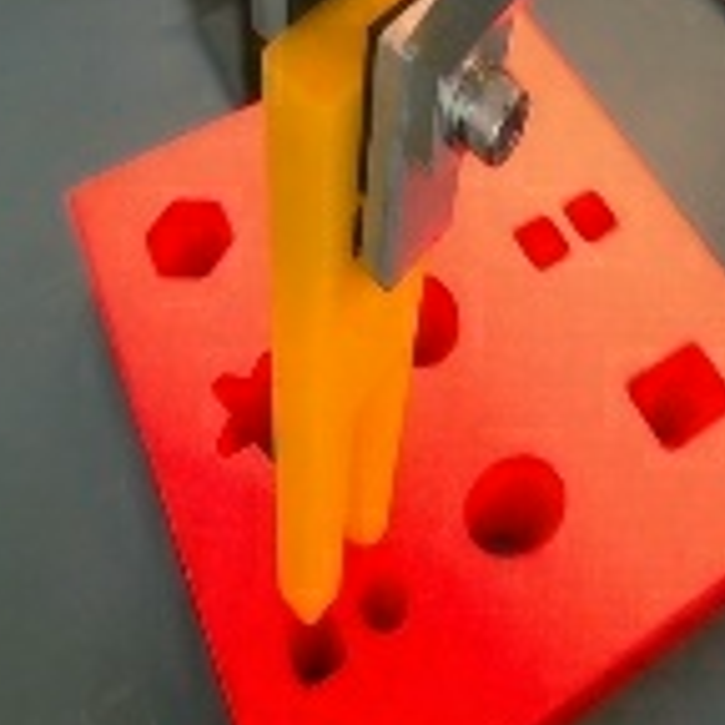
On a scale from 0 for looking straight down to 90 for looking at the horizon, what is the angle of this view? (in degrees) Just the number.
34
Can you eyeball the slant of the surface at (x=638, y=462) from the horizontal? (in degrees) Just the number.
0
